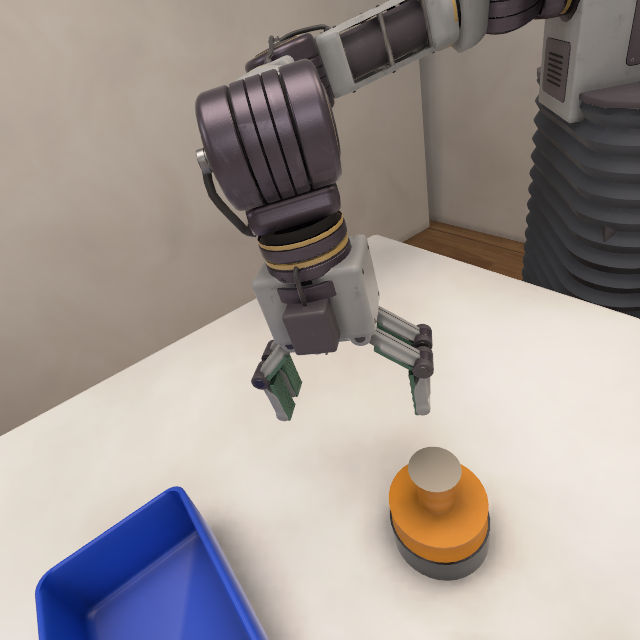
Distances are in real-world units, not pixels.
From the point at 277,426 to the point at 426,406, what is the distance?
26.9 centimetres

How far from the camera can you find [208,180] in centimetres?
26.5

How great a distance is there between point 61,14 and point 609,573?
177.1cm

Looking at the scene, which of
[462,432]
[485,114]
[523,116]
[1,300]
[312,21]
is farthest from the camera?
[485,114]

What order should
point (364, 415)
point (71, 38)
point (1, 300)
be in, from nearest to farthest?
point (364, 415)
point (71, 38)
point (1, 300)

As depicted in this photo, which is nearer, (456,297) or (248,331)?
(456,297)

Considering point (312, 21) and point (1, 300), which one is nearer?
point (1, 300)

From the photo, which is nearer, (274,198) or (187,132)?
(274,198)

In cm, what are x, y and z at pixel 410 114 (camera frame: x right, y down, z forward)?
(47.2, -107.1, 216.0)

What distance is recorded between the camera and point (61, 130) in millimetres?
1350

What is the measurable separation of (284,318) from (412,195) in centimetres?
229.2

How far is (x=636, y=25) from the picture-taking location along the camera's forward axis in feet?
1.85

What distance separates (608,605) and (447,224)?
2424 millimetres

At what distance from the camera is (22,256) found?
1415 millimetres

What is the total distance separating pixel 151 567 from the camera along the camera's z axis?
42.7 cm

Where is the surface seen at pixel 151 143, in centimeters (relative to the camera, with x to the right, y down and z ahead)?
(-61.6, -64.5, 151.5)

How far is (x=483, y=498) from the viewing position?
0.36 meters

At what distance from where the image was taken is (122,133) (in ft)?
4.76

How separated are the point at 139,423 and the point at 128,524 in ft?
0.79

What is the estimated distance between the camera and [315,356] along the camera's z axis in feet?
2.15

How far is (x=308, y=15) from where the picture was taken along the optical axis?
1671mm

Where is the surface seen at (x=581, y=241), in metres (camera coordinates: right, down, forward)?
(0.443, -0.133, 0.701)

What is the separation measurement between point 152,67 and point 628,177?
1480 millimetres
